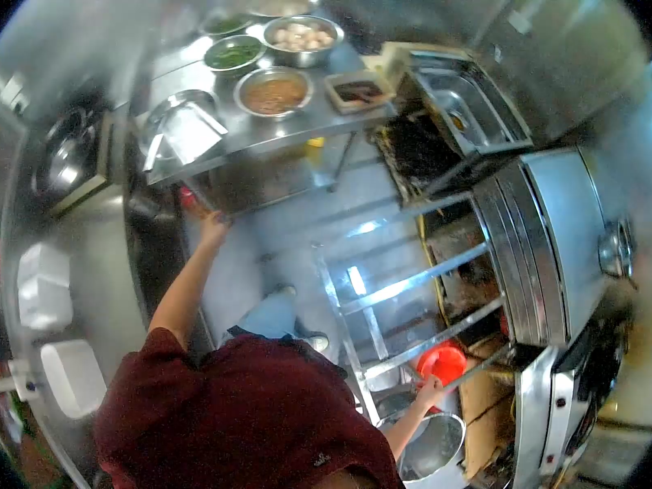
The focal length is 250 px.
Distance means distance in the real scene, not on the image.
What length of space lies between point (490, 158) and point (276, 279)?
1.277 m

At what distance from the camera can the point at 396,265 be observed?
146.0 cm

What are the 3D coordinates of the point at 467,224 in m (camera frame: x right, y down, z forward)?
(0.633, -0.090, 0.992)

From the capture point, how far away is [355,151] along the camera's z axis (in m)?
1.451

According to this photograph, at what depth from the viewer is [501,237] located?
2.452 ft

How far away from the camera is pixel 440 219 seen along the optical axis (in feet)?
3.948

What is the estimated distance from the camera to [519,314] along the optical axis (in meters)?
0.702

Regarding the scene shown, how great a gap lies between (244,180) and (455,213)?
1.145m

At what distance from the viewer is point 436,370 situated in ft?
3.790

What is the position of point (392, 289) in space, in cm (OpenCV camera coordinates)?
(20.9, 14.0, 75.8)

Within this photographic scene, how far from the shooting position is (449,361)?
1.129 m

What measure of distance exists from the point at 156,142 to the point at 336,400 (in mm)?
736

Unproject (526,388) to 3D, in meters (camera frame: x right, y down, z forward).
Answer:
(0.802, 0.576, 0.628)

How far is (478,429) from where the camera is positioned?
3.678 feet

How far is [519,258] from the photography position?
0.679m
